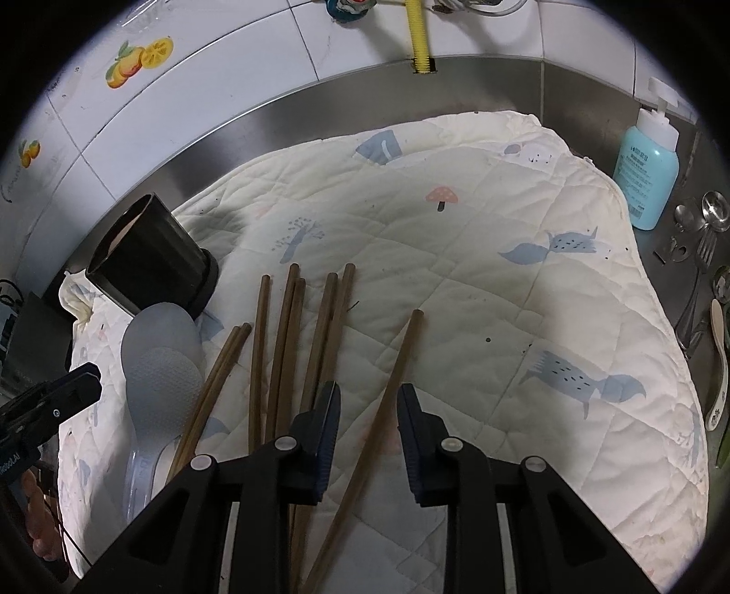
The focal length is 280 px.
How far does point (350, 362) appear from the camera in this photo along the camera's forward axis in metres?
0.172

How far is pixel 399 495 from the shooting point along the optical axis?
124 millimetres

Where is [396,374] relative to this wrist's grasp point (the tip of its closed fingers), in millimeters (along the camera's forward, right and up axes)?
(28, 16, 3)

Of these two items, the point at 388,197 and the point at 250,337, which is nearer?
the point at 250,337

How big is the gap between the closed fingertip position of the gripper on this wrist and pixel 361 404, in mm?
31

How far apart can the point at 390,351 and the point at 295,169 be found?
0.767 feet

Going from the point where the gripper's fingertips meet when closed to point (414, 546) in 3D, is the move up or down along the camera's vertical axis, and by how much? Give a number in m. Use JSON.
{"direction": "down", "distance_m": 0.082}

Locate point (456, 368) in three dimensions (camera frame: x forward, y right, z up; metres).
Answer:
(0.153, 0.051, -0.030)

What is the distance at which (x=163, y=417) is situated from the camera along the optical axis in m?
0.165

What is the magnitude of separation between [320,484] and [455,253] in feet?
0.580

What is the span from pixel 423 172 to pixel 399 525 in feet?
0.949

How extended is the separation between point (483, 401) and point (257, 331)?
0.160m

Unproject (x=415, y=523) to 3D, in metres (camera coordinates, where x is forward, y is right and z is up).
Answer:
(0.113, 0.025, -0.107)

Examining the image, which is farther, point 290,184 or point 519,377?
point 290,184

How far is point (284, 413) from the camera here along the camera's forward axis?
160 millimetres

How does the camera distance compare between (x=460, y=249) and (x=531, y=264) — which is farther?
(x=460, y=249)

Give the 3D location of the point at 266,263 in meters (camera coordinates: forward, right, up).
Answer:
(0.244, -0.092, 0.048)

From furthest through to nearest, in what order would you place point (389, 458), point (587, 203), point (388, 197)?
1. point (388, 197)
2. point (587, 203)
3. point (389, 458)

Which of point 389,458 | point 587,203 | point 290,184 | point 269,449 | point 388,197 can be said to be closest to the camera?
point 269,449

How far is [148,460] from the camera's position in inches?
6.32

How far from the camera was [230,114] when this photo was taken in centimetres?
24.0

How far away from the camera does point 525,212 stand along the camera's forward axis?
0.196m

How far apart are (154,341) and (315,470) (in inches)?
7.42

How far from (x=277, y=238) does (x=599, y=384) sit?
0.952ft

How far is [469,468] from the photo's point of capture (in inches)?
2.66

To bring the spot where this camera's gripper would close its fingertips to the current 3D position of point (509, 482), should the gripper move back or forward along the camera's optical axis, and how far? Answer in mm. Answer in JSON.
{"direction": "back", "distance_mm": 66}

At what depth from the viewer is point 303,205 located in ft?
0.904
